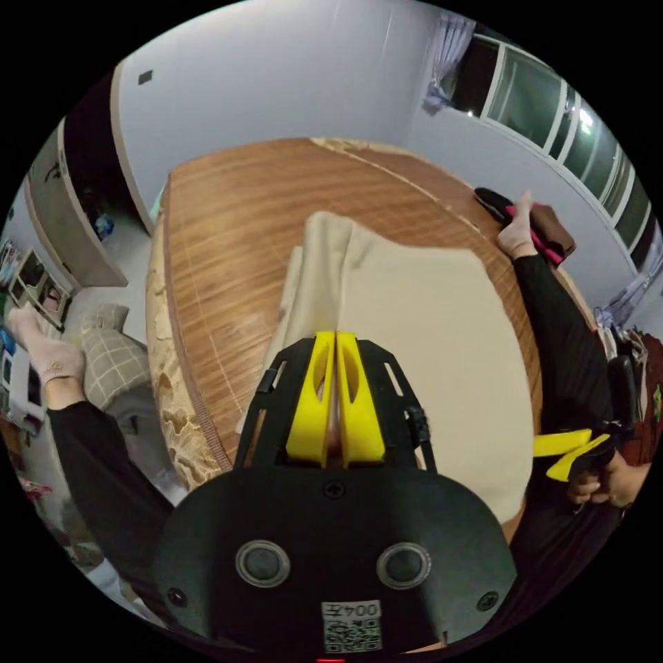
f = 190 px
### In terms of depth, which comes first from the camera: pixel (x=367, y=434) or pixel (x=206, y=465)?
Pixel (x=367, y=434).

### In terms of depth, which comes first from the camera: pixel (x=165, y=414) or pixel (x=298, y=176)?
Pixel (x=165, y=414).

### In terms of depth, which comes first from the camera: pixel (x=167, y=371) or pixel (x=468, y=226)?
Pixel (x=167, y=371).

### If you stretched a string from pixel (x=286, y=235) straight to pixel (x=298, y=176), how long would it be?
0.350m.

### Range to pixel (x=286, y=235)?
0.320m.

### Estimate how far pixel (x=165, y=414) lies from pixel (x=468, y=226) in the physical scene.
0.846m.

